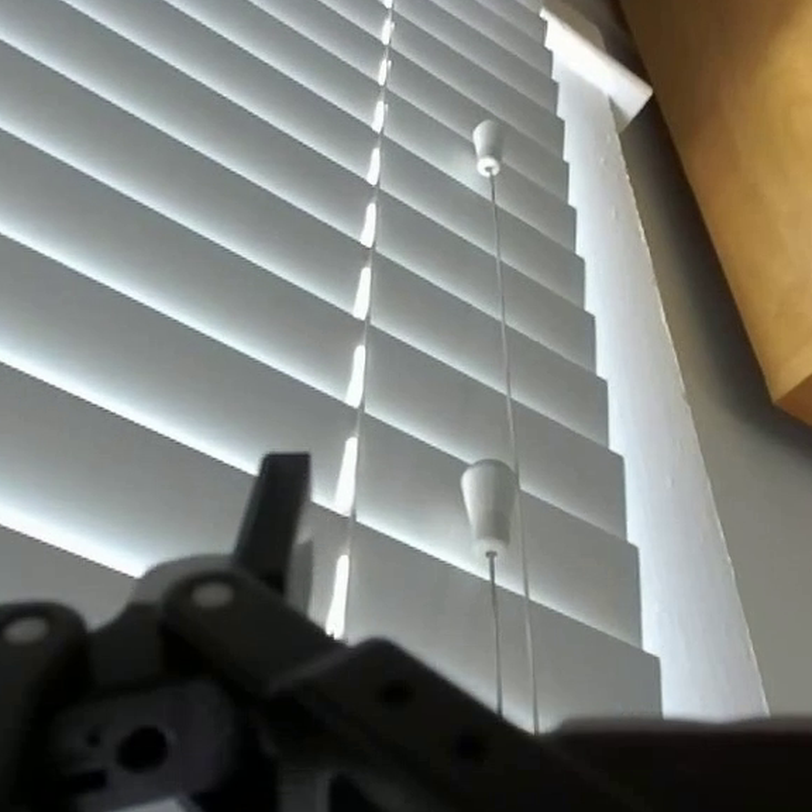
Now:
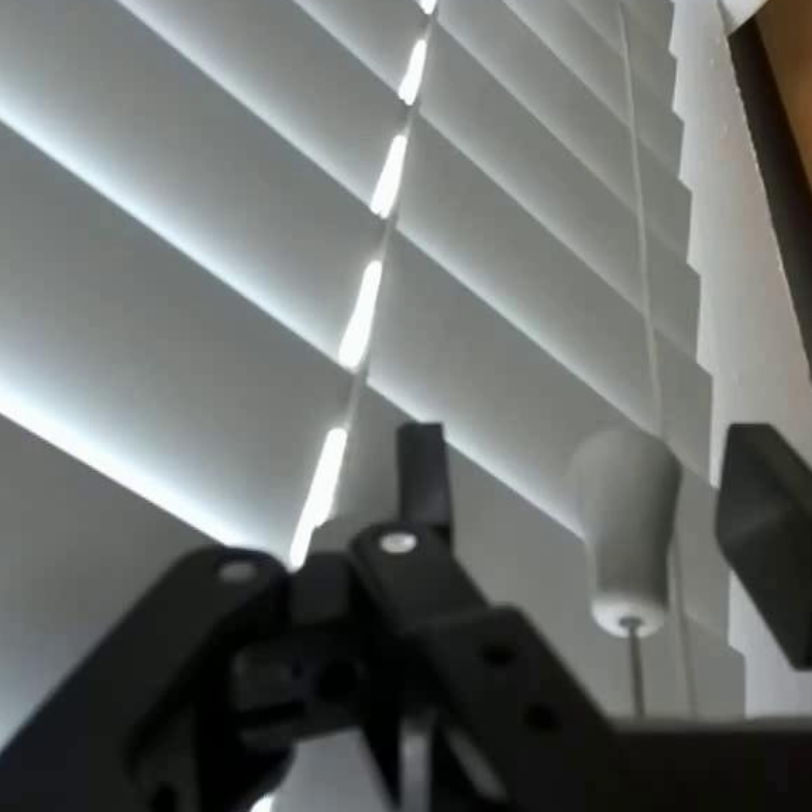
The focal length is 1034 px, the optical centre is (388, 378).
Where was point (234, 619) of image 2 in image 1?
on the gripper
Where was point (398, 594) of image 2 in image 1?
on the gripper
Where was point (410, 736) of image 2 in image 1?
on the gripper
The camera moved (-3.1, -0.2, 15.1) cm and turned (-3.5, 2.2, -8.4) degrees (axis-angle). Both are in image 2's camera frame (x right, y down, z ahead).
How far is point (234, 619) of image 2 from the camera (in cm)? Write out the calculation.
Match in image 1: it moves with the camera, so can't triangulate
Estimated depth ≈ 10.8 cm
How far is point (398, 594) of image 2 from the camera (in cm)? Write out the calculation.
Match in image 1: it moves with the camera, so can't triangulate
Estimated depth ≈ 11.3 cm
